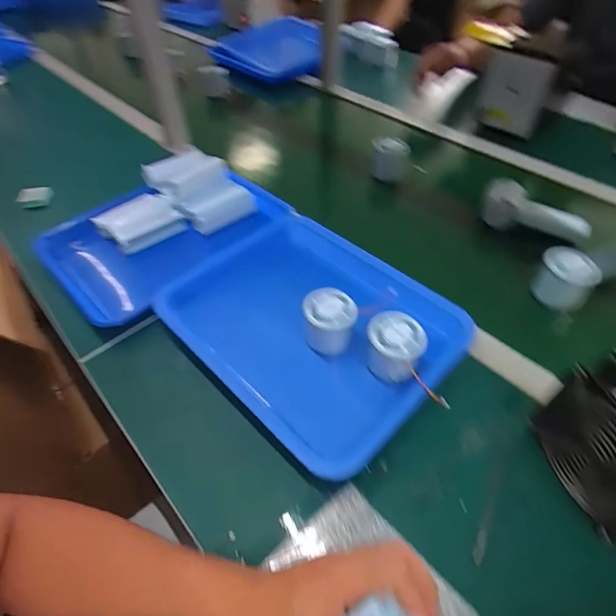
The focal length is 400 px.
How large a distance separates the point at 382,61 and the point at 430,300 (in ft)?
3.096

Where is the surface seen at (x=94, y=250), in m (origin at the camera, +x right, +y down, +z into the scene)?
(-0.340, -0.091, 0.639)

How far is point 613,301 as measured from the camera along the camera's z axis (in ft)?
2.265

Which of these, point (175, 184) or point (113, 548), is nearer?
point (113, 548)

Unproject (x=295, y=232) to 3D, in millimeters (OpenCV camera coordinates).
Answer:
(-19, -107, 574)

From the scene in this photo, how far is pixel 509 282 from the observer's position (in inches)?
27.40

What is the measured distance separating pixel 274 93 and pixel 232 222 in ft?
2.065

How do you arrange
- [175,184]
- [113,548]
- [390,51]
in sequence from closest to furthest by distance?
[113,548] → [175,184] → [390,51]

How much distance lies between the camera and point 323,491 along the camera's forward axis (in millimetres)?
384

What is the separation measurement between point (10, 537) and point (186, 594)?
0.153 meters

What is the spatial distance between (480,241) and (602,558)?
1.532 feet

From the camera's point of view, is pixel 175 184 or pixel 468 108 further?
pixel 468 108

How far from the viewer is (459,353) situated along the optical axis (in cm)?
44.3

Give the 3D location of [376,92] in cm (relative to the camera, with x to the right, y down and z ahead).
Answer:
(21.1, -66.8, 124.5)

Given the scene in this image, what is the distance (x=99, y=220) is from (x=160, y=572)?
1.696ft

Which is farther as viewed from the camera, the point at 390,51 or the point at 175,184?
the point at 390,51

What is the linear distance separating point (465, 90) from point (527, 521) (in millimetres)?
973

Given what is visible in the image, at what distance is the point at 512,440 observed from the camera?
41.4 cm

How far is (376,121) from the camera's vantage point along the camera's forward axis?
102.2 cm

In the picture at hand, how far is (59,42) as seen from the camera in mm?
1694

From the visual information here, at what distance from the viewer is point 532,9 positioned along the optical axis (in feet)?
3.453

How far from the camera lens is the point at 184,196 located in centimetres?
67.5

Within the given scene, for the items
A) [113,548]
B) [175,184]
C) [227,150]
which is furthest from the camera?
[227,150]
